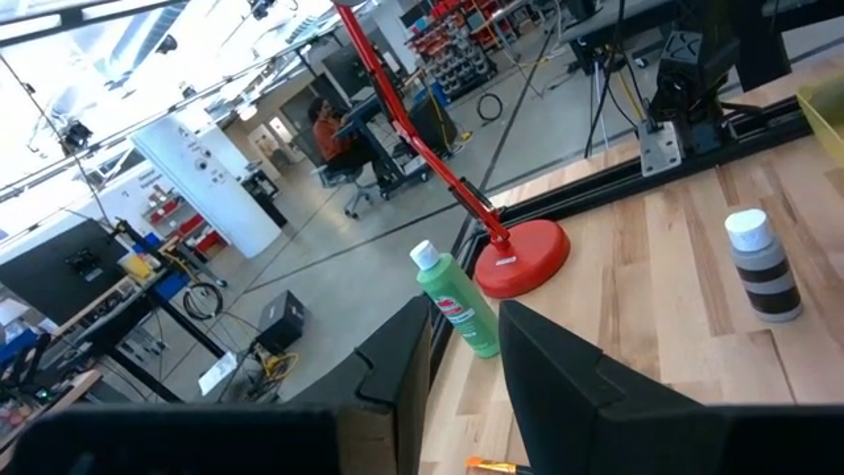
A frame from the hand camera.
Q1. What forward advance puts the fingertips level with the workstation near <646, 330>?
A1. 0.27 metres

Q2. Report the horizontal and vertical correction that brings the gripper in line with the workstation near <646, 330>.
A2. 0.21 metres to the right, 0.17 metres down

